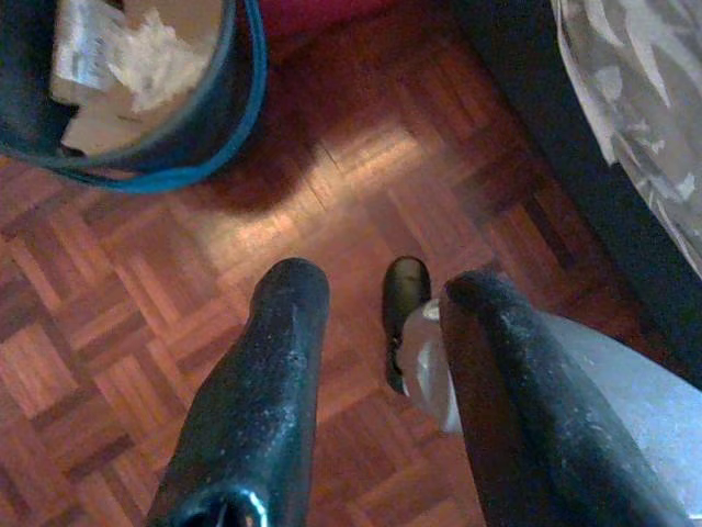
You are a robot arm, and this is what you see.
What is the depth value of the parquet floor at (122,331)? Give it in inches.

26.6 in

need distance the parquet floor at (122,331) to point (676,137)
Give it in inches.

28.6 in

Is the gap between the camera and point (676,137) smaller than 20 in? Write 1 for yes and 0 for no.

1

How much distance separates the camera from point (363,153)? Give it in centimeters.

65.1 cm

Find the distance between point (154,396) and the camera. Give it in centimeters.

67.5 cm

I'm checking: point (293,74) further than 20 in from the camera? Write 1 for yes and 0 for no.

1

